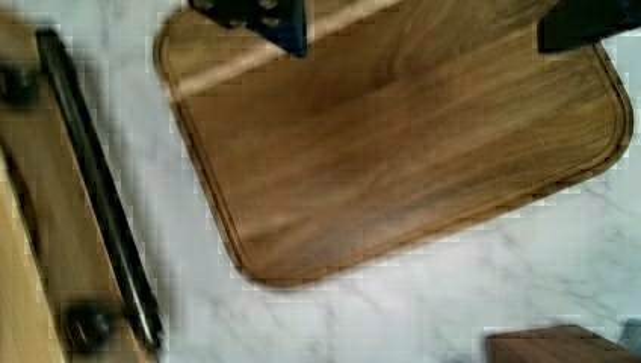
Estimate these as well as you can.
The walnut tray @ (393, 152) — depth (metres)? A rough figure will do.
0.43 m
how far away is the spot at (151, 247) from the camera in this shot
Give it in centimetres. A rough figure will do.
45 cm
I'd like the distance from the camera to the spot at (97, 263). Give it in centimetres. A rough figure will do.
41 cm
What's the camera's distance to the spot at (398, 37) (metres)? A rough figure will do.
0.44 m
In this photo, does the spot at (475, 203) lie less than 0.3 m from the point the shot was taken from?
no
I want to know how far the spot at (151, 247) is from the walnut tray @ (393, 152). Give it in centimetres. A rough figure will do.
25 cm
